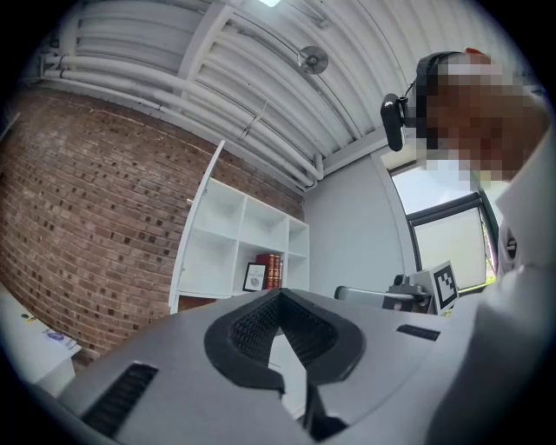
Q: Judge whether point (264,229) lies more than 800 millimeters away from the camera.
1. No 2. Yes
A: 2
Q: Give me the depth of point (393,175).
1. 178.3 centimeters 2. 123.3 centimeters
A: 2
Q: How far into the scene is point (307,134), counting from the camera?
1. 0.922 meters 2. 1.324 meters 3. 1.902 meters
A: 2
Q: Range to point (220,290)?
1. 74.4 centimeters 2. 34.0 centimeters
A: 1
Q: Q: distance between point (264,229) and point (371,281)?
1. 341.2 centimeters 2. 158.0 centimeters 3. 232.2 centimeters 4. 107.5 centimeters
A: 4
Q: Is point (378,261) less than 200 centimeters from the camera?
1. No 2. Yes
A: 2
